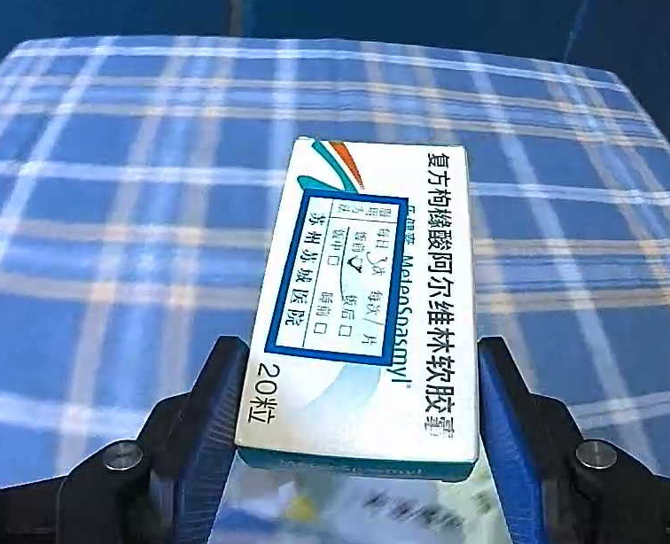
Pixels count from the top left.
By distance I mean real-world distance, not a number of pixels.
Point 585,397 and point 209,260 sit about 0.191 meters from each other.
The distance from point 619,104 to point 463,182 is 0.361 meters.
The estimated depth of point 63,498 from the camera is 0.069 meters.
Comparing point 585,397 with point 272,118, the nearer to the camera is point 585,397.
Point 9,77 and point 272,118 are 0.222 meters apart.
